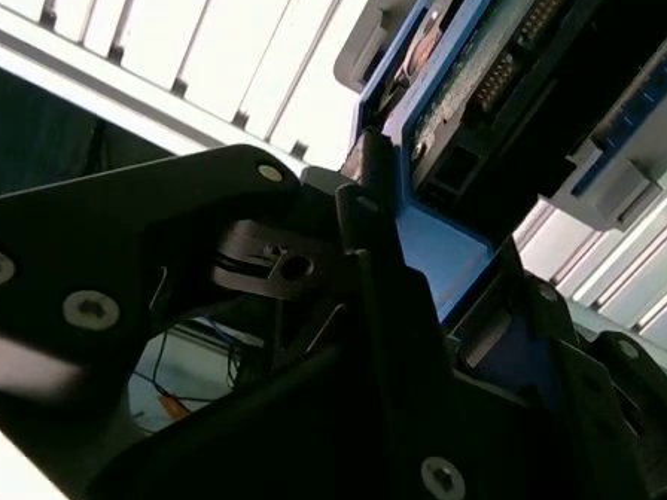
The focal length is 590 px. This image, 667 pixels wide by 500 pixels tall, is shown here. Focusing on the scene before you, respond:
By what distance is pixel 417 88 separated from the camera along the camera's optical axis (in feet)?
0.550

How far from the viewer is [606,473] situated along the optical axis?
7.7cm

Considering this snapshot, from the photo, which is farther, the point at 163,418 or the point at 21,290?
the point at 163,418

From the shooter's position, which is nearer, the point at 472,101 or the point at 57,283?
the point at 57,283

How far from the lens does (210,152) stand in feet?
0.370

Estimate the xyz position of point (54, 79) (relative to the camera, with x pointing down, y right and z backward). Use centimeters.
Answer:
(-10.2, -16.6, -36.2)

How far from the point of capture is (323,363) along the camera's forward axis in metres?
0.085

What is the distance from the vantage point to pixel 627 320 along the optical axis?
41.4 cm

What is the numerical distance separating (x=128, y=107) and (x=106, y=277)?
0.318 meters

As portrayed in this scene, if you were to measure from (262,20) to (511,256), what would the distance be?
0.250 metres

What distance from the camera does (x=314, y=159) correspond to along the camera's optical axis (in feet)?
1.231

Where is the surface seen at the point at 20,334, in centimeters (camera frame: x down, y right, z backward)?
(0.9, -3.5, -6.9)

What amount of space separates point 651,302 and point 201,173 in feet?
1.287

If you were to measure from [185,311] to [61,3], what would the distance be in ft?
1.012

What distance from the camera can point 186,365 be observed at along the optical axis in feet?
4.643

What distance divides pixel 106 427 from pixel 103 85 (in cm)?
33.6

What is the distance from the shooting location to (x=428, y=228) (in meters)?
0.130

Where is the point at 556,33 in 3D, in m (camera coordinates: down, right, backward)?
(-0.043, 0.044, -0.111)

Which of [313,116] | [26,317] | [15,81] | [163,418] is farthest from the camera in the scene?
[163,418]

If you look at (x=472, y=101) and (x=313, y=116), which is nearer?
(x=472, y=101)

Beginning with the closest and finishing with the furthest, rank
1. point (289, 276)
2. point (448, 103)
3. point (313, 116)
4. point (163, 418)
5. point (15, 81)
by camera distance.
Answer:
point (289, 276)
point (448, 103)
point (313, 116)
point (15, 81)
point (163, 418)

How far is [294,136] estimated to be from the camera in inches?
14.52
